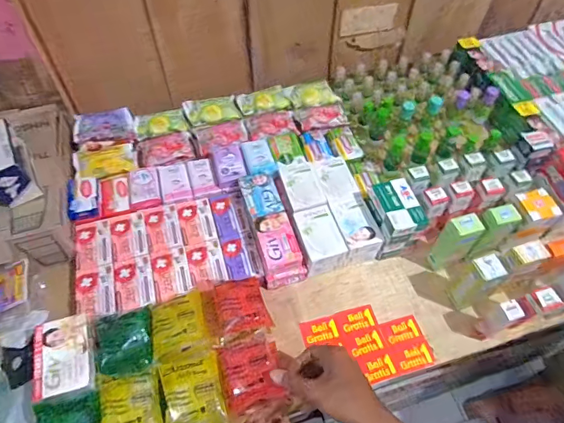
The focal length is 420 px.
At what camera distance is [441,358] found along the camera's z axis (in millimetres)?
606

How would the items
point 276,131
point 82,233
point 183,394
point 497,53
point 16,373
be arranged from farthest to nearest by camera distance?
point 497,53
point 276,131
point 82,233
point 16,373
point 183,394

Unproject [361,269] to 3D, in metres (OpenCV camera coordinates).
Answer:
(0.131, 0.096, 0.686)

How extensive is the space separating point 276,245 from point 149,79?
1.622 ft

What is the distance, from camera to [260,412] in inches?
21.51

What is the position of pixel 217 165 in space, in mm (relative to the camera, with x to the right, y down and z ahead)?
(-114, -81, 744)

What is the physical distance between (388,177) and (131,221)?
1.503 ft

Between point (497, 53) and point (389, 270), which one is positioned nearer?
point (389, 270)

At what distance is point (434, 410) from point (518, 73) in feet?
3.381

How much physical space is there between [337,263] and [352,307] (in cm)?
7.2

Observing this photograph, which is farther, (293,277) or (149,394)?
(293,277)

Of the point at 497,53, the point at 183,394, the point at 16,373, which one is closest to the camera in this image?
the point at 183,394

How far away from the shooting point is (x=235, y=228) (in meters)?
0.701

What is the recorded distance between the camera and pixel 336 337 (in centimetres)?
62.8

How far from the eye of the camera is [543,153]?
2.308 ft

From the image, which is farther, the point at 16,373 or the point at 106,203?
the point at 106,203

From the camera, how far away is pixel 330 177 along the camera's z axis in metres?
0.720

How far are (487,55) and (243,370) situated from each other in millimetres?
832

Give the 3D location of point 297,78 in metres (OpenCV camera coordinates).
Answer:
(0.034, -0.304, 0.958)

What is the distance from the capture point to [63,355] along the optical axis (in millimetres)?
537

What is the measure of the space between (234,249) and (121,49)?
0.474 meters

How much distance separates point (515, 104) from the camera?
2.768ft

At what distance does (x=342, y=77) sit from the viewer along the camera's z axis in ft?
2.956
